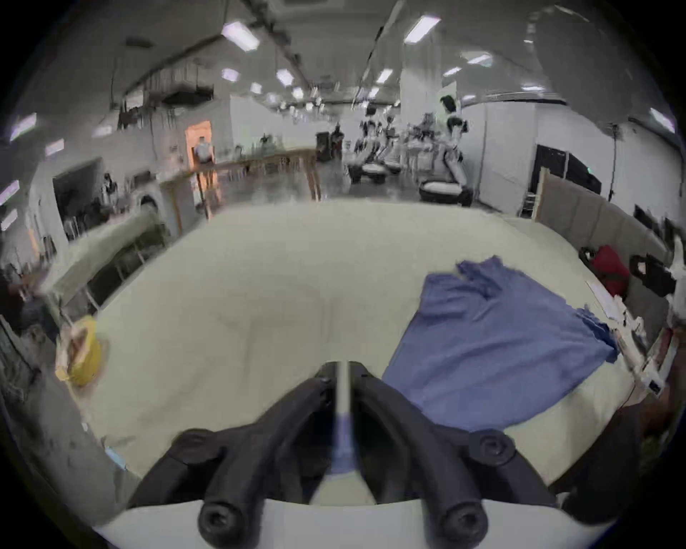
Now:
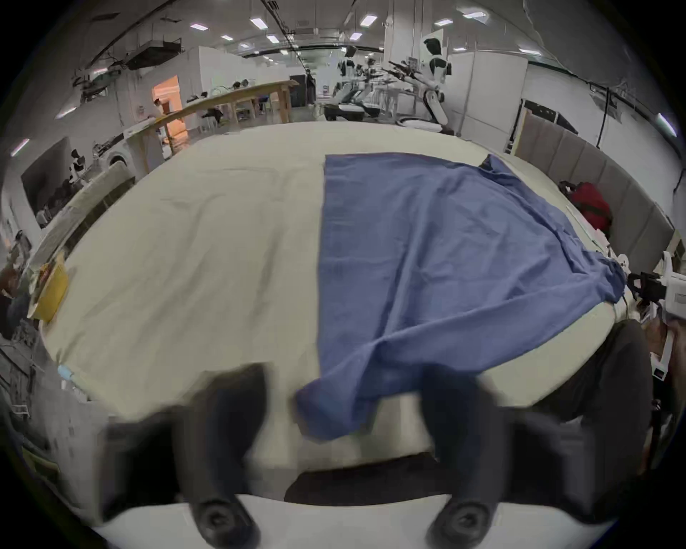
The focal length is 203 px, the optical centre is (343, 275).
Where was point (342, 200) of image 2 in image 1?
[395, 350]
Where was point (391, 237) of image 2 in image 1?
[439, 397]
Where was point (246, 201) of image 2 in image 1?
[302, 340]
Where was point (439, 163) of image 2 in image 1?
[476, 275]
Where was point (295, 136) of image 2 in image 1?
[332, 226]
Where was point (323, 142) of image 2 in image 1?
[362, 241]
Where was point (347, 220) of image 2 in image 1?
[402, 379]
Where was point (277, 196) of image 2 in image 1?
[333, 339]
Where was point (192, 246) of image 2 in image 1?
[255, 393]
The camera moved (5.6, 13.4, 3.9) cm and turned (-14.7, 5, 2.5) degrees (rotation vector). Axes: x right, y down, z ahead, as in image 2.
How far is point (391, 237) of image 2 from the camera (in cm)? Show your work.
Same point in image 1: (439, 397)
Lens distortion: too large to triangulate
Depth ≈ 21.6 cm
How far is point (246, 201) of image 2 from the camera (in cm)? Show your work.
Same point in image 1: (302, 340)
Lens distortion: too large to triangulate
Depth ≈ 26.3 cm
